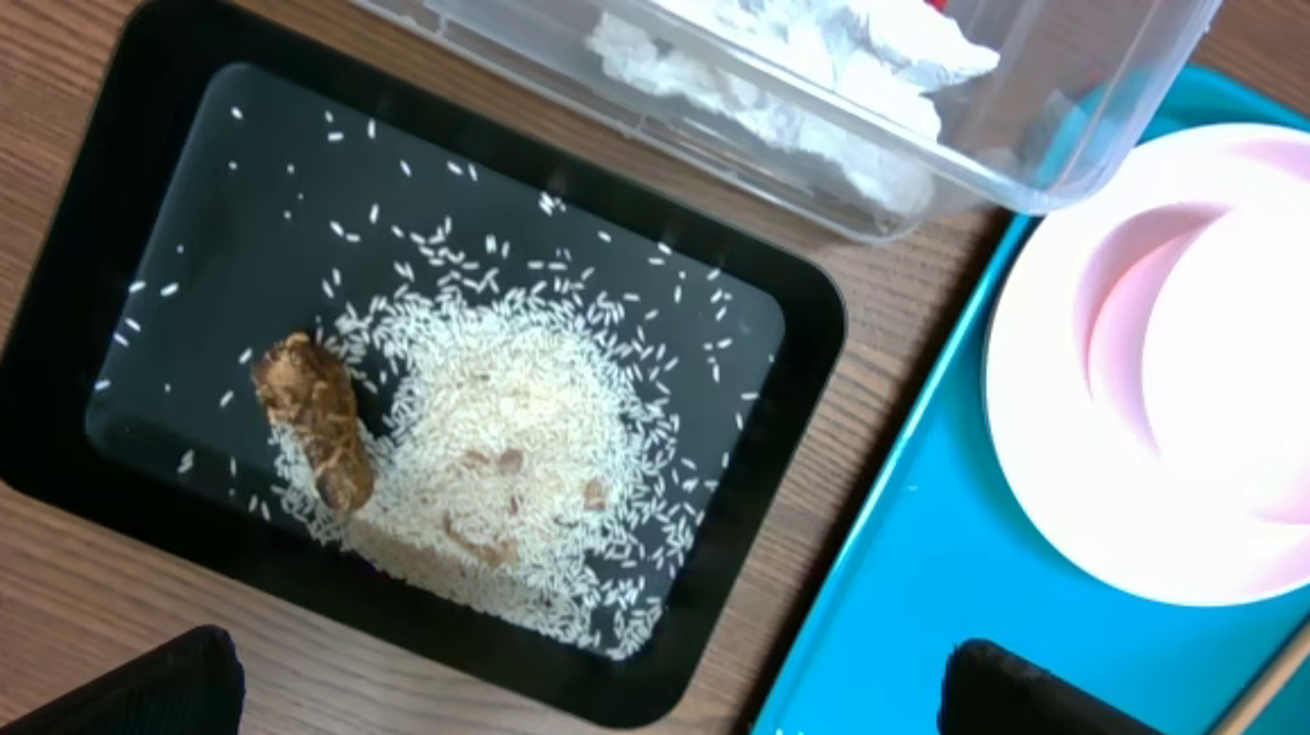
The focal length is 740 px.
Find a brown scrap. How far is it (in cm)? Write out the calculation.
Position in the image: (299, 374)
Opposite edges: (280, 343), (361, 505)
Span in pixels = sqrt((361 - 280)^2 + (505 - 343)^2) = 181 px
Physical span: about 6.7 cm
Depth = focal length * physical span / span in pixels = 740 * 6.7 / 181 = 27.4 cm
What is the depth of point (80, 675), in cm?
30.5
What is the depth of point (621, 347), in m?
0.29
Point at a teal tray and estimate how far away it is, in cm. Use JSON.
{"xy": [951, 575], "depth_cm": 30.9}
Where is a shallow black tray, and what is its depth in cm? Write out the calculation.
Position in the image: (188, 37)
Opposite edges: (55, 220), (765, 508)
Span in pixels = sqrt((765 - 55)^2 + (508 - 220)^2) = 766 px
Physical span: about 27.4 cm
Depth = focal length * physical span / span in pixels = 740 * 27.4 / 766 = 26.5 cm
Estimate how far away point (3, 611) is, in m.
0.30
